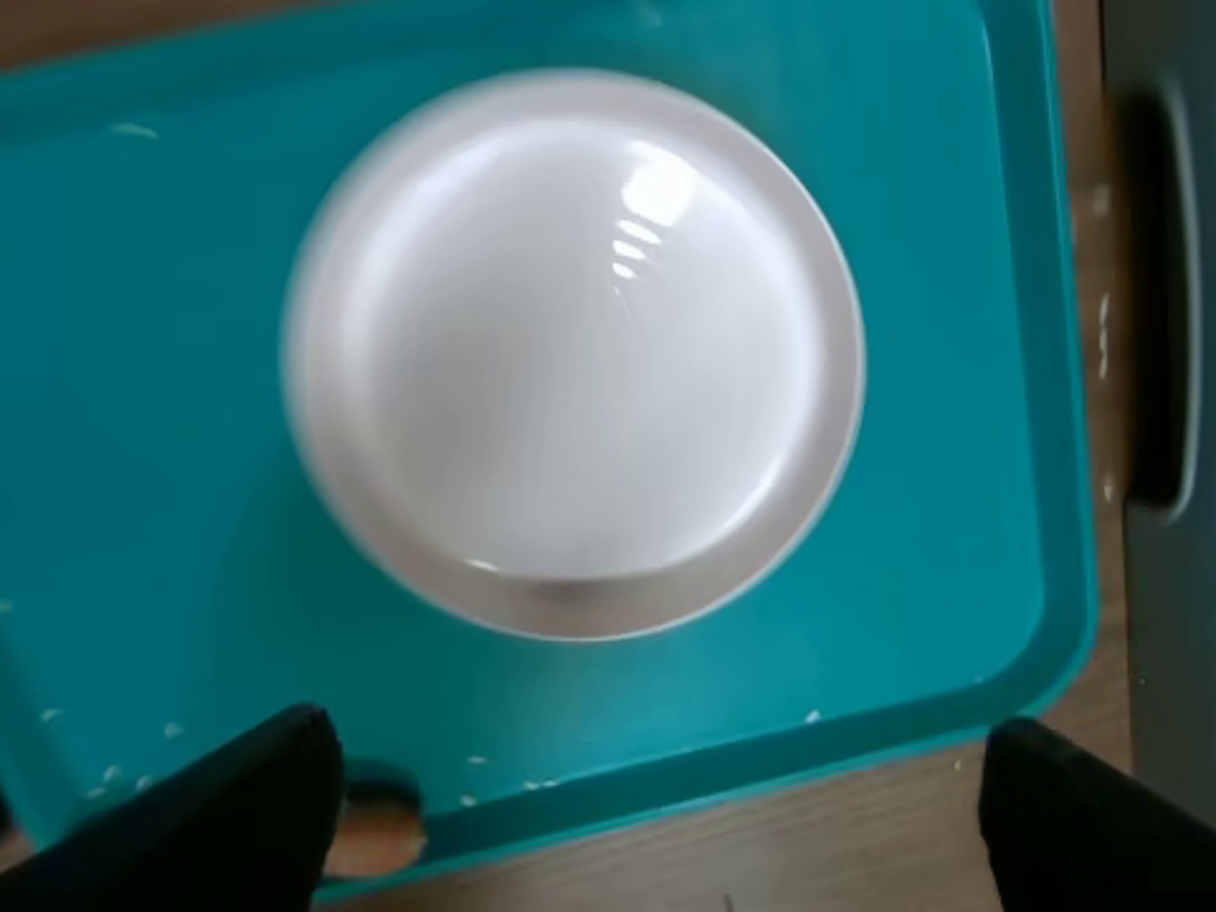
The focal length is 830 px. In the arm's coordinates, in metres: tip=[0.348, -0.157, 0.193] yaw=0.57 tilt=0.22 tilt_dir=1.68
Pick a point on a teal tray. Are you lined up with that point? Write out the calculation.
Teal tray: at (140, 594)
Spot straight below the gripper: (605, 405)
Offset right in the picture ~ -0.168 m
Offset up in the picture ~ -0.068 m
Picture right, in the arm's axes = (cos(yaw), sin(yaw)) = (cos(0.57), sin(0.57)) = (0.842, 0.540)
Picture up, in the arm's axes = (-sin(yaw), cos(yaw)) = (-0.540, 0.842)
Move = offset right * picture right + offset up * picture up = -0.168 * (0.842, 0.540) + (-0.068) * (-0.540, 0.842) = (-0.105, -0.148) m
Goal = tip + move = (0.348, -0.157) + (-0.105, -0.148) = (0.243, -0.305) m
Distance to move = sqrt((-0.105)**2 + (-0.148)**2) = 0.181 m
Lined up (within 0.02 m)? 0.181 >= 0.02, so no
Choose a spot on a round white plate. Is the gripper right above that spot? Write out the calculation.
Round white plate: at (573, 333)
Spot straight below the gripper: (605, 405)
Offset right in the picture ~ -0.011 m
Offset up in the picture ~ 0.026 m
Picture right, in the arm's axes = (cos(yaw), sin(yaw)) = (cos(0.57), sin(0.57)) = (0.842, 0.540)
Picture up, in the arm's axes = (-sin(yaw), cos(yaw)) = (-0.540, 0.842)
Move = offset right * picture right + offset up * picture up = -0.011 * (0.842, 0.540) + 0.026 * (-0.540, 0.842) = (-0.023, 0.016) m
Goal = tip + move = (0.348, -0.157) + (-0.023, 0.016) = (0.325, -0.141) m
Distance to move = sqrt((-0.023)**2 + 0.016**2) = 0.028 m
Lined up (within 0.02 m)? 0.028 >= 0.02, so no
